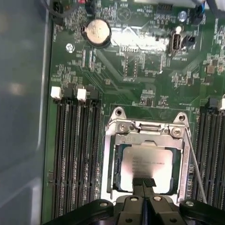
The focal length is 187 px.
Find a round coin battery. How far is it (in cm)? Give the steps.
Location: (97, 32)
Opposite edges: (87, 22), (108, 43)
Apparent size = √((108 - 87)² + (43 - 22)²) = 30 px
Real size ≈ 2.4 cm
Distance from the camera = focal length × real size / apparent size = 187 × 2.4 / 30 = 15.0 cm
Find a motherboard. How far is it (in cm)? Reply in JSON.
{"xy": [137, 79], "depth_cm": 16.5}
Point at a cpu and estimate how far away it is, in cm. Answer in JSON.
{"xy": [146, 161], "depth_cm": 16.1}
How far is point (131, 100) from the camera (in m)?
0.166
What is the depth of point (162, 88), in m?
0.166
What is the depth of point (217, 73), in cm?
16.6
